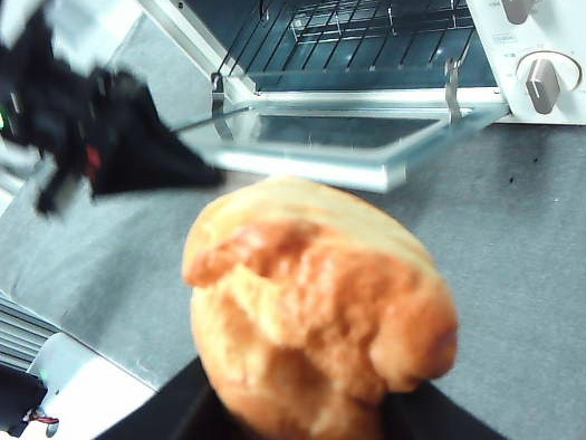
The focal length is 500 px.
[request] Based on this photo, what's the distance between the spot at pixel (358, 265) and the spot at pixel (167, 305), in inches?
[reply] The distance is about 17.9 inches.
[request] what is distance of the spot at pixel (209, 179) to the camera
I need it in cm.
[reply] That's 36.9 centimetres.
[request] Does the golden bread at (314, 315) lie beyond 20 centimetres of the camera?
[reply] No
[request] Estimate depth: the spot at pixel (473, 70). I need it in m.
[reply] The spot at pixel (473, 70) sits about 0.388 metres away.
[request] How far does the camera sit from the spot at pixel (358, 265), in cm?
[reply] Looks like 8.2 centimetres.
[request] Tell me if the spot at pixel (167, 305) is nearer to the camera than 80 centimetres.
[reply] Yes
